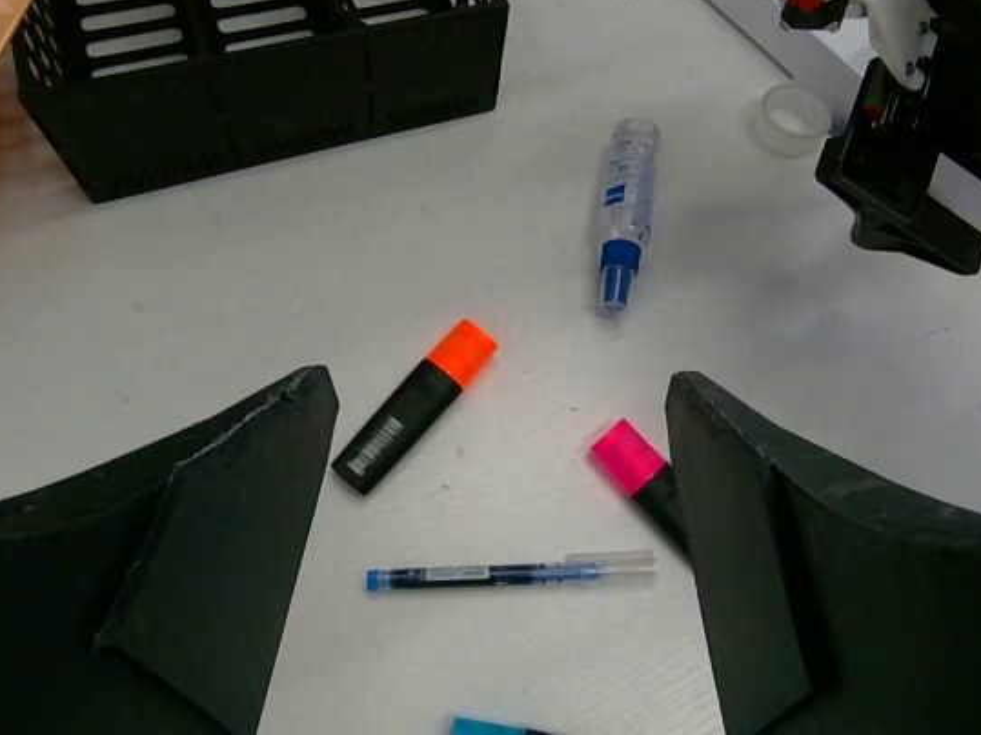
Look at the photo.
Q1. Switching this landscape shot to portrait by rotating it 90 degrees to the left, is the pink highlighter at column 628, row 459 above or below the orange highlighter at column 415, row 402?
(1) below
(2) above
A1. 2

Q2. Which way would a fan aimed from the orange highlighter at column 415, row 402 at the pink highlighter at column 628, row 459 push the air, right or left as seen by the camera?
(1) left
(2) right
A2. 2

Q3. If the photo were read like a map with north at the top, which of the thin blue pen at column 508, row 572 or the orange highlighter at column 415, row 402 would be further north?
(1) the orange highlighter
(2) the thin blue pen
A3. 1

